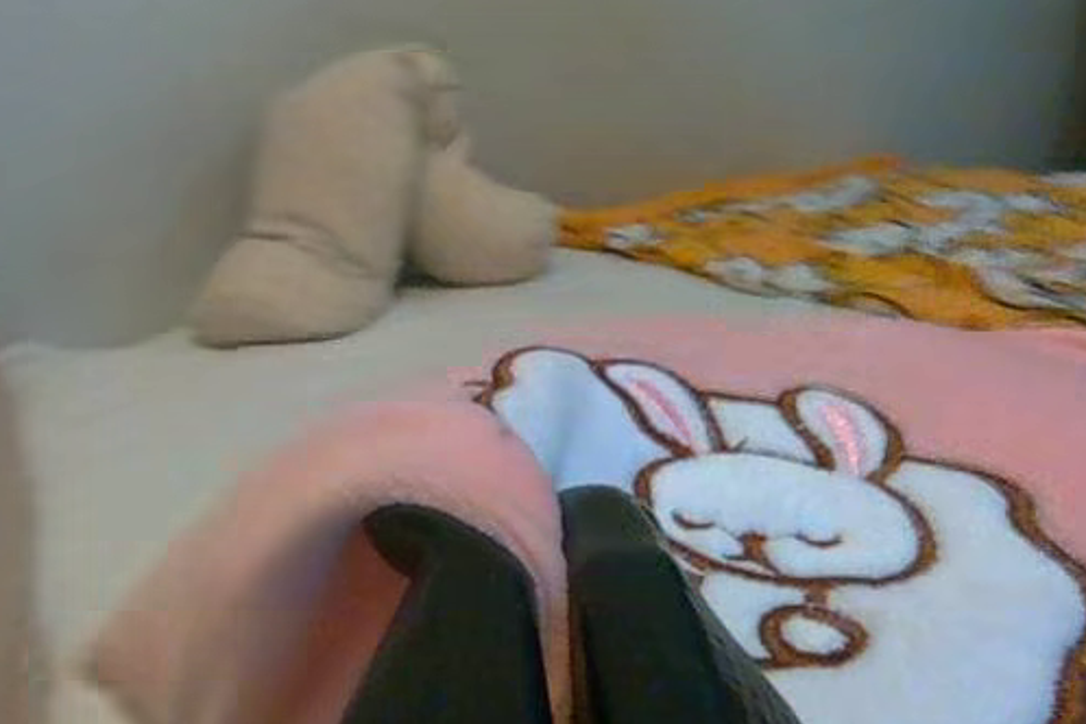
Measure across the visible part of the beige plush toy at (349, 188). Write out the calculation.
Actual size ≈ 28.0 cm
Opposite edges: (315, 75), (386, 306)
Apparent size = sqrt((386 - 315)^2 + (306 - 75)^2) = 242 px
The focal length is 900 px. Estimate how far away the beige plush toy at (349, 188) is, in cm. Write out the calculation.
Distance = focal length * actual size / apparent size = 900 * 28.0 / 242 = 104.1 cm
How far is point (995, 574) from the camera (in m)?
0.12
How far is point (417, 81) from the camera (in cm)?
103.9
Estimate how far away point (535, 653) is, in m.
0.07
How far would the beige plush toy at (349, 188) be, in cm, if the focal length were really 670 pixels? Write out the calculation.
Distance = focal length * actual size / apparent size = 670 * 28.0 / 242 = 77.5 cm
